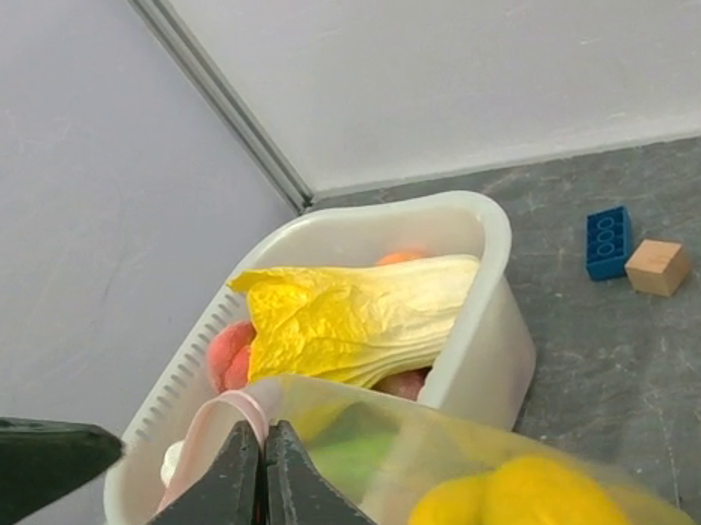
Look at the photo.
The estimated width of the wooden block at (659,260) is five centimetres.
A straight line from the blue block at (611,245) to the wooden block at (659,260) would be five centimetres long.
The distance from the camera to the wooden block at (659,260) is forty-nine centimetres.
